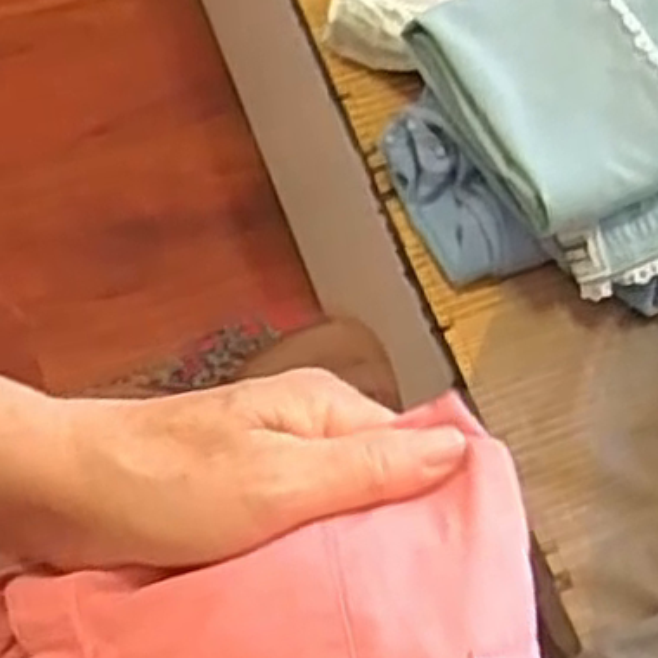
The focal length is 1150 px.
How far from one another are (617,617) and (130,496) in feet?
1.215

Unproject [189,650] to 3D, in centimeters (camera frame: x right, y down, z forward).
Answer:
(-3.8, 8.7, 30.8)

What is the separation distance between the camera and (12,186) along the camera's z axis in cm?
126.1

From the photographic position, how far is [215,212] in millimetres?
1219

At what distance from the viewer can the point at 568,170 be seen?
2.050 ft

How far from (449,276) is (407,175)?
0.065m

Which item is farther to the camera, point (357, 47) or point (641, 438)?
point (357, 47)

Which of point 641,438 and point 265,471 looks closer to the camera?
point 265,471

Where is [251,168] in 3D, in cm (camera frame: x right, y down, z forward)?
(-7.7, -16.0, 118.1)

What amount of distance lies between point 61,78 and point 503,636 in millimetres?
1061

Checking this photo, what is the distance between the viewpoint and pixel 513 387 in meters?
0.669

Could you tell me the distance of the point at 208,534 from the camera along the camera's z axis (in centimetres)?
31.4

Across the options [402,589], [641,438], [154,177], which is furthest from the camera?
[154,177]

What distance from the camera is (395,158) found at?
0.697m

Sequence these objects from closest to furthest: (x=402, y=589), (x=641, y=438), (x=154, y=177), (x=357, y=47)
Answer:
(x=402, y=589), (x=641, y=438), (x=357, y=47), (x=154, y=177)

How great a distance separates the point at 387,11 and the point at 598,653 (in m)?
0.397

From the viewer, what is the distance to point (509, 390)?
66.9 centimetres

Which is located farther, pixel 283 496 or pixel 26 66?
pixel 26 66

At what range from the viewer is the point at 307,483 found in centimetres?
31.2

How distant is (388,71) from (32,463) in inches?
19.15

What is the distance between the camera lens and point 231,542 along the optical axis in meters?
0.314

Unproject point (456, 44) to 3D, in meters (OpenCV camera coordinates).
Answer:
(0.071, -0.157, 0.651)

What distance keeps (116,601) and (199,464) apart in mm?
50
